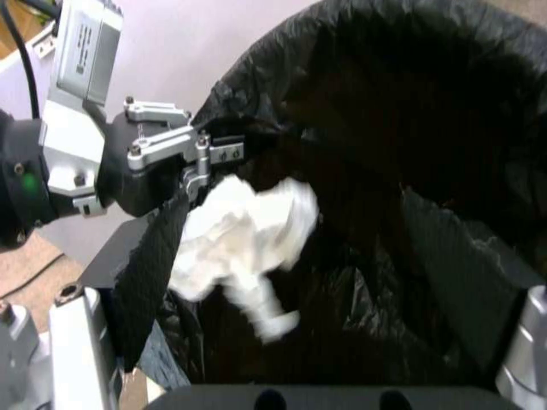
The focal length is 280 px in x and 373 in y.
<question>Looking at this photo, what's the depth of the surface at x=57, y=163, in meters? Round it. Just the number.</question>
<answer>0.16</answer>
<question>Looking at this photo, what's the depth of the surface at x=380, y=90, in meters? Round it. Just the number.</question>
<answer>0.18</answer>
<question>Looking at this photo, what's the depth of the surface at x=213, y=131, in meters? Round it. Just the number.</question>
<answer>0.22</answer>
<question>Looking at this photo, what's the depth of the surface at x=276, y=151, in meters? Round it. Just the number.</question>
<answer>0.25</answer>
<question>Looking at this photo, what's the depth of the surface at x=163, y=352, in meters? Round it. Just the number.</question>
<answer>0.19</answer>
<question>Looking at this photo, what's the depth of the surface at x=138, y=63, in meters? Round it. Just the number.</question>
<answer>0.46</answer>
